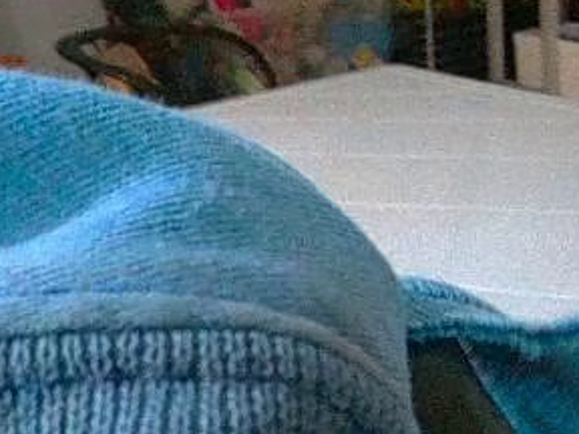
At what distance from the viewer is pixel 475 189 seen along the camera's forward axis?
555mm

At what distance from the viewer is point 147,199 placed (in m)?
0.07

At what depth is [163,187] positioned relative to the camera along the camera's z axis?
0.07 meters

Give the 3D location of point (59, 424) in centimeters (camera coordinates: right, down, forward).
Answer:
(-1.6, 1.4, 5.5)

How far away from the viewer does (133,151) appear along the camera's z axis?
7.6 cm

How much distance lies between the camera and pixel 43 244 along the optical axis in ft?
0.22

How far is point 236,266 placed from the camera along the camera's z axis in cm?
6.4

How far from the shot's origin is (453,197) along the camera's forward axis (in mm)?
542

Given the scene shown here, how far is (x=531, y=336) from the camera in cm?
9.5

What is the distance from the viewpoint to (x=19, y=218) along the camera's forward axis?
71 millimetres

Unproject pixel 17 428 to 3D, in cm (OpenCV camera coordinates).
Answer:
(-1.9, 1.5, 5.6)
